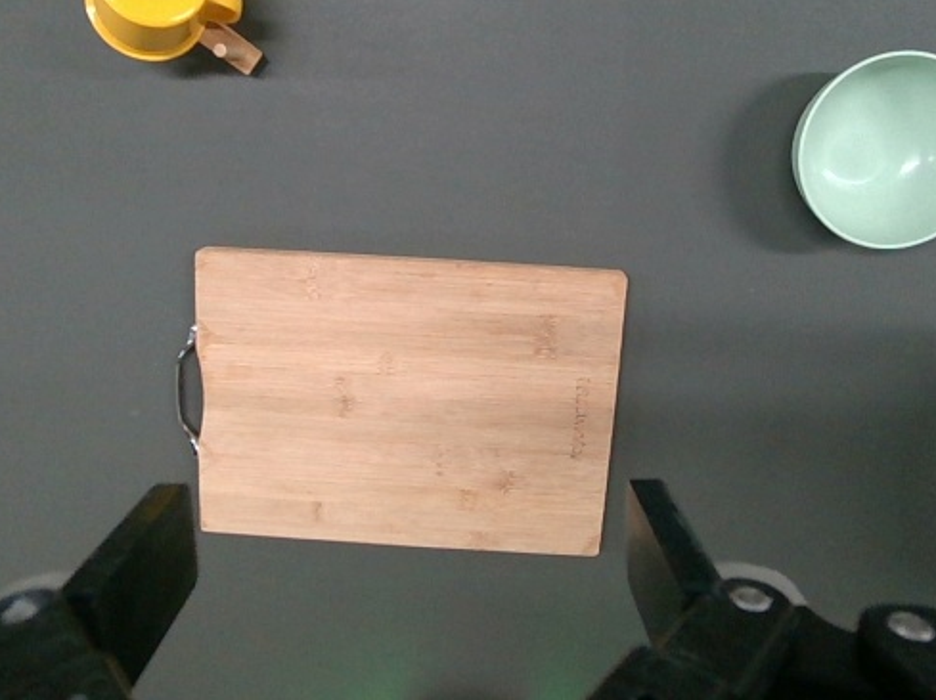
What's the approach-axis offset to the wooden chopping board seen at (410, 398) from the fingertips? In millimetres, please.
Still 414mm.
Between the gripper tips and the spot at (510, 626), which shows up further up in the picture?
The gripper tips are further up in the picture.
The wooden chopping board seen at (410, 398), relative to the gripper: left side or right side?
The wooden chopping board seen at (410, 398)? left.
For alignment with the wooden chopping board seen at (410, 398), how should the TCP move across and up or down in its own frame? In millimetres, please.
It's 29mm to the left and 92mm down.
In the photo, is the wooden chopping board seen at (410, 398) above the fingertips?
Yes.
